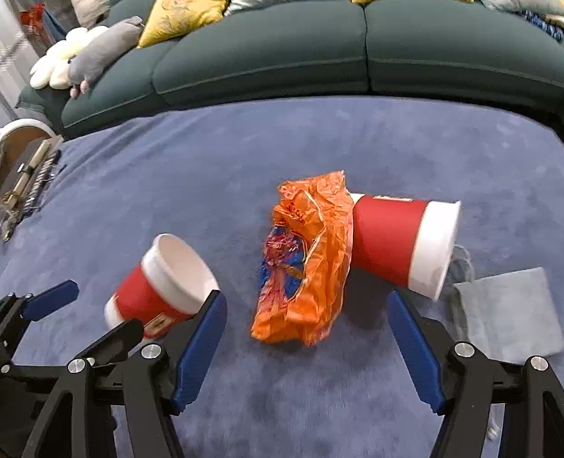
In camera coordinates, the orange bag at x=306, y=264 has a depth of 16.7 centimeters.
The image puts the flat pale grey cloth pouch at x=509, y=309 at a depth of 15.6 centimeters.
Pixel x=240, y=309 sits 22.5 centimeters from the camera.
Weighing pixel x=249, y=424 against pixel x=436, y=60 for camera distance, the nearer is pixel x=249, y=424.
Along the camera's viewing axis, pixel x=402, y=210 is 16.4 centimeters out.
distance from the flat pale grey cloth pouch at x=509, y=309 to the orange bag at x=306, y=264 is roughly 16.4 centimeters
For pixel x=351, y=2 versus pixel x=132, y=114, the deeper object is pixel x=132, y=114.
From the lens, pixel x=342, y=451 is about 14.8 centimeters away.
